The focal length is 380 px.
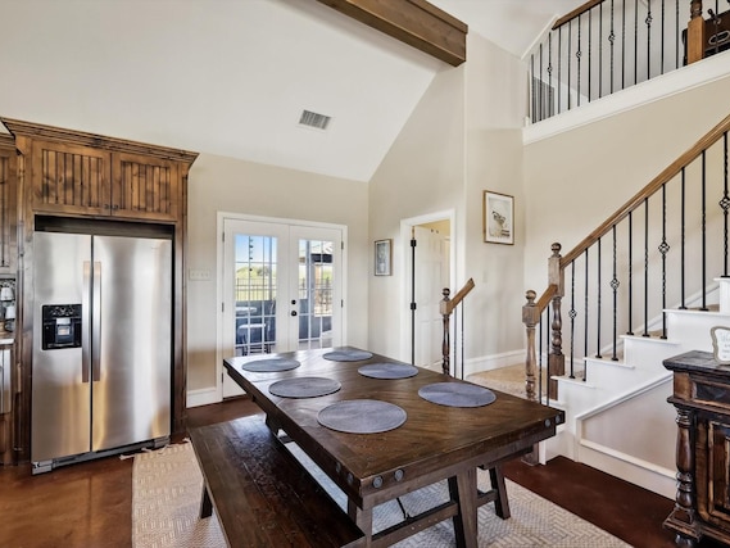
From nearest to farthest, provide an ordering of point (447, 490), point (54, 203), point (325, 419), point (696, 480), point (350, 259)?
point (325, 419) → point (696, 480) → point (447, 490) → point (54, 203) → point (350, 259)

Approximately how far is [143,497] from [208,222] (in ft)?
8.46

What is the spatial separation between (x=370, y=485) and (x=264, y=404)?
872 mm

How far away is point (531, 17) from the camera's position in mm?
3976

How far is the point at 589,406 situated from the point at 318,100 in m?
3.70

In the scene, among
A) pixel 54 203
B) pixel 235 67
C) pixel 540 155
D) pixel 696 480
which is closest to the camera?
pixel 696 480

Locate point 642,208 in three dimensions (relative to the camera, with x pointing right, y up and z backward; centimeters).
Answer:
(249, 59, -329)

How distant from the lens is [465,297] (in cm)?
358

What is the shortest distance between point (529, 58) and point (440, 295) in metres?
3.00

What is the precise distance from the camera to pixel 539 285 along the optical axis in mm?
4065

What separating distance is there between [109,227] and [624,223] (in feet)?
15.2

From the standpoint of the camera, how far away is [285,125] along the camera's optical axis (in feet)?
13.4

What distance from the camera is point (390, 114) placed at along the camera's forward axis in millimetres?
4386

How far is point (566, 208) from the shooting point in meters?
3.87

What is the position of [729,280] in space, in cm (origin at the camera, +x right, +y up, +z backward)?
(194, -3, -193)

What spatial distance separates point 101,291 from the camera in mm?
2871

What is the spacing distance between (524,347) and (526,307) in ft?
5.88

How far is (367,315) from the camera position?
510 cm

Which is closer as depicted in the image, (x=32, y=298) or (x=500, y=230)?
(x=32, y=298)

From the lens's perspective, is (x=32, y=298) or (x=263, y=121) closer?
(x=32, y=298)

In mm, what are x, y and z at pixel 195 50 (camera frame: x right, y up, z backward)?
(-1441, 1908, -3258)

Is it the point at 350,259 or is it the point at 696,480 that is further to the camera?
the point at 350,259

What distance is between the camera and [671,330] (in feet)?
7.07
